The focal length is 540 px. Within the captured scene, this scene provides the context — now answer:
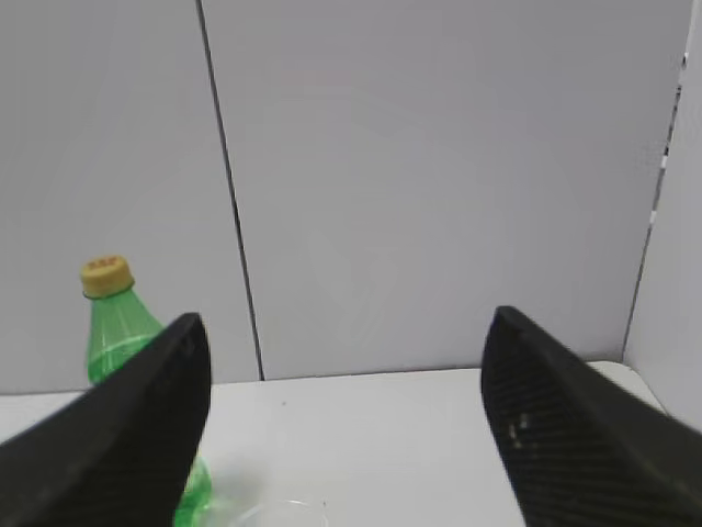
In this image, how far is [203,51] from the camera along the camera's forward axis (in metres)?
0.430

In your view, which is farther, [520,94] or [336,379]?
[336,379]

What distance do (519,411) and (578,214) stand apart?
1.449 ft

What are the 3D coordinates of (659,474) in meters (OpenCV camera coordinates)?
(0.036, 0.027, 0.064)

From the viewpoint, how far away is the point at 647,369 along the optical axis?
535 millimetres

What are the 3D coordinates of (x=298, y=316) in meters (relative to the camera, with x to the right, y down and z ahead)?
(-0.056, 0.075, 0.551)

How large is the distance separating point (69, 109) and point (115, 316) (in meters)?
0.207

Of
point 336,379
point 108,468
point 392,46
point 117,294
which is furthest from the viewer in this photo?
point 336,379

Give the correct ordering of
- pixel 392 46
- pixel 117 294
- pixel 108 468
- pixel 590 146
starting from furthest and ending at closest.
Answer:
pixel 590 146, pixel 392 46, pixel 117 294, pixel 108 468

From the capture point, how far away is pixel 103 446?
7.1 cm

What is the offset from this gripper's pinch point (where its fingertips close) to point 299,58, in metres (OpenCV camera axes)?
(-0.042, -0.174, 0.313)

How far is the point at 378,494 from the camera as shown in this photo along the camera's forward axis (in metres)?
0.448

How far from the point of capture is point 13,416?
0.562 meters

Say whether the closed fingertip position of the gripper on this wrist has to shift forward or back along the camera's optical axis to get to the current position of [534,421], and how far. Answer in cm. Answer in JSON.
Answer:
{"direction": "back", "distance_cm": 2.4}

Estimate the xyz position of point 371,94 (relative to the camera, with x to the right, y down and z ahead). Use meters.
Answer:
(0.015, -0.124, 0.449)

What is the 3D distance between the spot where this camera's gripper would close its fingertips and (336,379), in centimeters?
47.3

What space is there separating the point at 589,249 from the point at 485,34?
9.05 inches

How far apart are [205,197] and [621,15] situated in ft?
1.230

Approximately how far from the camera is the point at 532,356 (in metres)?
0.098

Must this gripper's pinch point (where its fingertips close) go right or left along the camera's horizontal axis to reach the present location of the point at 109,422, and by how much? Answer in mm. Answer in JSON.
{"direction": "left", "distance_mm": 33}

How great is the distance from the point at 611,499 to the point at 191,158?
1.474ft

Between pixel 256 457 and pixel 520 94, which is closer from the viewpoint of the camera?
pixel 520 94

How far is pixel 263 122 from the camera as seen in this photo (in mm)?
458

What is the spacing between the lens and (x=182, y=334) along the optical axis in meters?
0.104

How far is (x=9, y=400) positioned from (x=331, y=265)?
0.386 meters

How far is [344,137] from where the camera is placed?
18.31 inches
